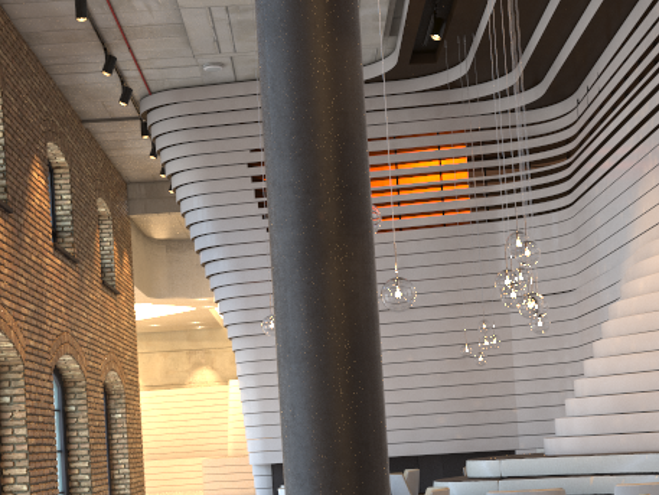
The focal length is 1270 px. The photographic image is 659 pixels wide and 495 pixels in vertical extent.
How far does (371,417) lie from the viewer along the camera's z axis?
4368 millimetres

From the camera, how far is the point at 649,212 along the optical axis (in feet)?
41.3

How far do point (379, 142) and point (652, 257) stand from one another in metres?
6.22

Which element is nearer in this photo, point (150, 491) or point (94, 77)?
point (94, 77)

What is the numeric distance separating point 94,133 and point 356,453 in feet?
53.4

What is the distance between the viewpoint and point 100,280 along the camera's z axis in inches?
777

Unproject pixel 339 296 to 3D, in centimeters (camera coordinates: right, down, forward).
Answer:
(3, 17, 438)

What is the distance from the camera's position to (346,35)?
15.0ft

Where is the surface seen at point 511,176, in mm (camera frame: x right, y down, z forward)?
(2412, -922, 17056)

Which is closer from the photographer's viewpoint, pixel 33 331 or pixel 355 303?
pixel 355 303

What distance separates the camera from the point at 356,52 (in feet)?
15.1

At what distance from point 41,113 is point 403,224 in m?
4.91

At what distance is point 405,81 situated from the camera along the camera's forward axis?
1738 cm

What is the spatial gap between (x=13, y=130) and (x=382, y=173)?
5.20 metres

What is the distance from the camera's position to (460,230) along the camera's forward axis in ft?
55.9

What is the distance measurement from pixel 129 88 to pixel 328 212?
1314cm

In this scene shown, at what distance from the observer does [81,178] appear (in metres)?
18.7

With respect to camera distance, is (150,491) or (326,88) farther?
(150,491)

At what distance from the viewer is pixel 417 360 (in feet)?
55.8

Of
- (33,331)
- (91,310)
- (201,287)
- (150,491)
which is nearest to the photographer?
(33,331)

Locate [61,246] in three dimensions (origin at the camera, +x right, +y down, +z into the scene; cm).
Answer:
(-371, -1, 1768)

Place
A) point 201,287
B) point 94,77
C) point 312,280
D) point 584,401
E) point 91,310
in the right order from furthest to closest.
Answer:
point 201,287
point 91,310
point 94,77
point 584,401
point 312,280

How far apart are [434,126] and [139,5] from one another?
470 centimetres
